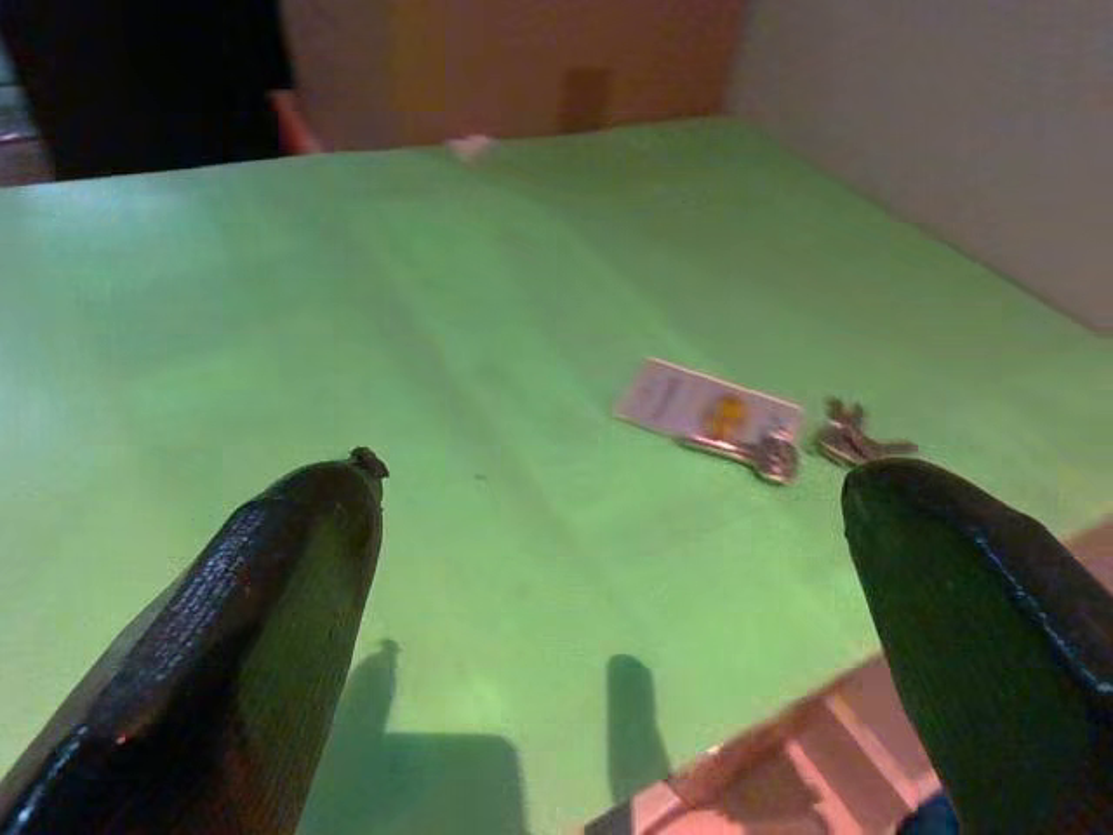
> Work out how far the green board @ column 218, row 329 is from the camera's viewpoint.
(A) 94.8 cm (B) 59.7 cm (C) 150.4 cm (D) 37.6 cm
(D)
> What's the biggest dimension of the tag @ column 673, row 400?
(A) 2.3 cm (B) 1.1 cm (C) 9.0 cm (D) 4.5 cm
(C)
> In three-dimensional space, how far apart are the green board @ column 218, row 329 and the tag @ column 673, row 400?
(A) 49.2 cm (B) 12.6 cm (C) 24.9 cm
(C)
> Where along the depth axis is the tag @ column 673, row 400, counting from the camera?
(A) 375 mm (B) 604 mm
(A)
